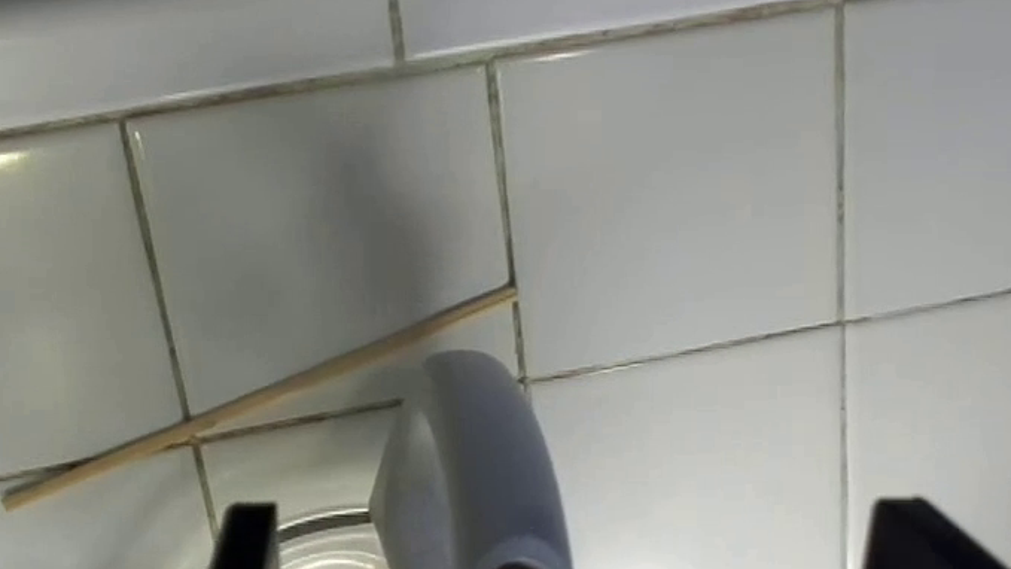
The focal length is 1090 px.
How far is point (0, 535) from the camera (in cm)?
36.2
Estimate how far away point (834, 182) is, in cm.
35.7
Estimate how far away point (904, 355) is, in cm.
37.9
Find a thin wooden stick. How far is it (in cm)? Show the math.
Location: (359, 358)
Edge pixels: (4, 504), (516, 293)
Size in pixels = √((516 − 4)² + (504 − 293)²) = 554 px
True size ≈ 18.1 cm
Depth = focal length × true size ÷ size in pixels = 1090 × 18.1 ÷ 554 = 35.6 cm
